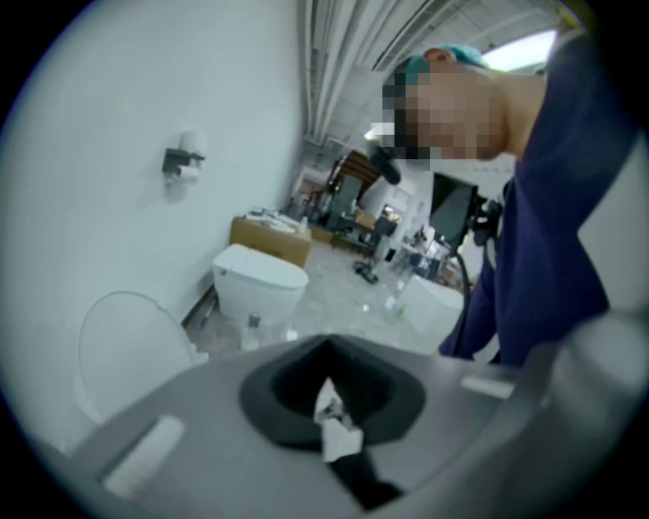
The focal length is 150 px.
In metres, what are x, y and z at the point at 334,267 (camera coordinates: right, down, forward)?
(0.121, 0.135, 2.807)

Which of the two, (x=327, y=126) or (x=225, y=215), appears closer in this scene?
(x=225, y=215)

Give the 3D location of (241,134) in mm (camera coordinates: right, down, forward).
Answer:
(-617, -907, 829)

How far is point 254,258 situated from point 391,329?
5.685 ft

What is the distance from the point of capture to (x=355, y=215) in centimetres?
376.2

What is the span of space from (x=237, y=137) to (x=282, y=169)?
6.122ft

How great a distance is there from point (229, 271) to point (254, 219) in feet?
2.49

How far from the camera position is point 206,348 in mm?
764

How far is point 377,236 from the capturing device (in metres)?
4.01

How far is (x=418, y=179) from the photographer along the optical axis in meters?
3.38

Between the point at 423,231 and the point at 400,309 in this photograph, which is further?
the point at 423,231

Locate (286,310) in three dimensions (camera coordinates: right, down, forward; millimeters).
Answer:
(-323, 401, 1146)

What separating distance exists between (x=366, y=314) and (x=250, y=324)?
144.0 centimetres

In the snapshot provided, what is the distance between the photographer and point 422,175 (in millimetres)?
3319

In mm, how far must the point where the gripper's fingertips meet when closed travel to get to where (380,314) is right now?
2082

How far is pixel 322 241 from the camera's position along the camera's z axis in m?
3.91

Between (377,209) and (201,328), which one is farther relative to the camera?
(377,209)

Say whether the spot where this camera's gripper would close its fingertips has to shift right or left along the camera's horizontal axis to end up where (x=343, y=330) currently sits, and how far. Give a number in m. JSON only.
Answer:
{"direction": "right", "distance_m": 0.148}

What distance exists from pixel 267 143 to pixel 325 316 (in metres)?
1.96

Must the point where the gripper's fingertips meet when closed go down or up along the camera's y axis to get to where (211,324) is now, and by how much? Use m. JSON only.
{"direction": "down", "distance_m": 0.432}

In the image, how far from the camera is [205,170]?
64.8 cm

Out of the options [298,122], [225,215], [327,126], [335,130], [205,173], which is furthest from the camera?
[335,130]

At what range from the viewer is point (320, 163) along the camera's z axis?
13.821 feet

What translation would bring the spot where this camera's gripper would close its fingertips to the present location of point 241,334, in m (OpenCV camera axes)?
(-0.649, 0.503, 0.879)

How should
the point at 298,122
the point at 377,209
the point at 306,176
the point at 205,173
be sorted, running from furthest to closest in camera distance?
the point at 306,176
the point at 377,209
the point at 298,122
the point at 205,173

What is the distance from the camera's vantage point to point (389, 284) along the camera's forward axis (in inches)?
121.02

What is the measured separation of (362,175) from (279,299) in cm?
405.7
